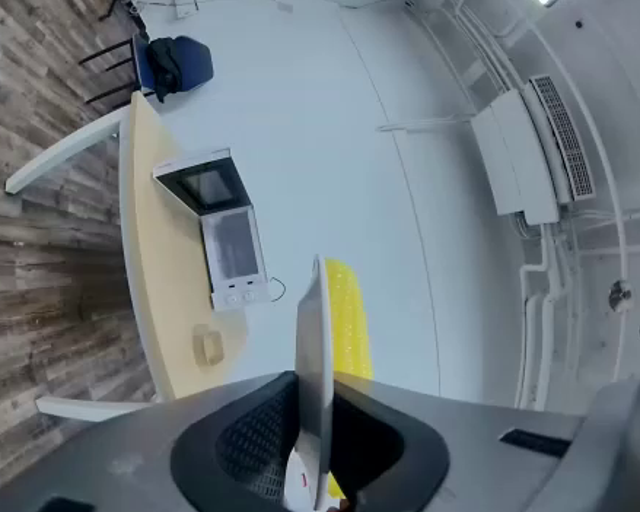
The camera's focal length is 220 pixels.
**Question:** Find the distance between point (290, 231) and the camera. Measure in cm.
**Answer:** 138.8

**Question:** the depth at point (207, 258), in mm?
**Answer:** 812

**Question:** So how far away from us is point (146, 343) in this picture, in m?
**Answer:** 0.398

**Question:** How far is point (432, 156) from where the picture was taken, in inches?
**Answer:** 63.5

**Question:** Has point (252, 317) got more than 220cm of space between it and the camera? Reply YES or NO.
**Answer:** NO

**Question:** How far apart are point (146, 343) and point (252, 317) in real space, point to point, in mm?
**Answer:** 945

